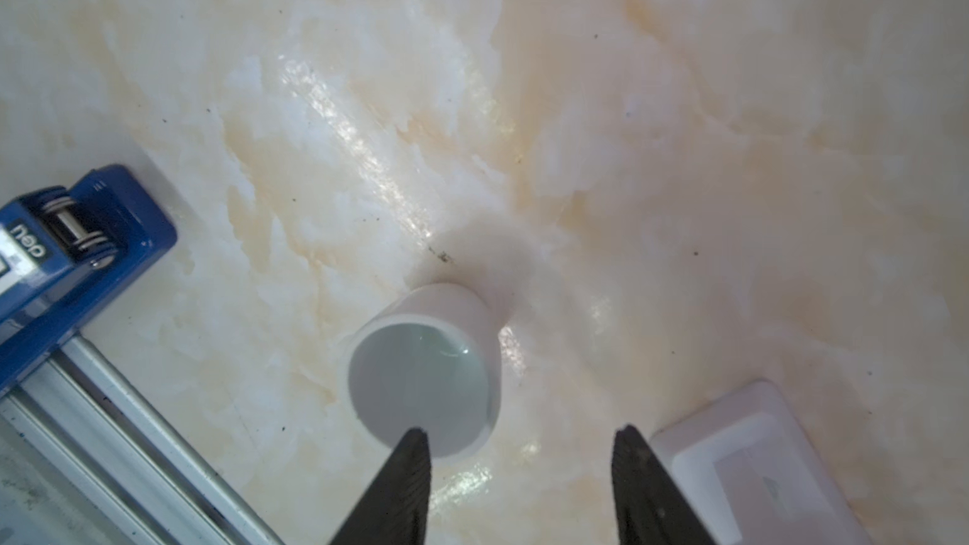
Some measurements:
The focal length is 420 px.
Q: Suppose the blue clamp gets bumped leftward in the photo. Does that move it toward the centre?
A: no
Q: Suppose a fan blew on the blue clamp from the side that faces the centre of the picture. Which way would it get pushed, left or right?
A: left
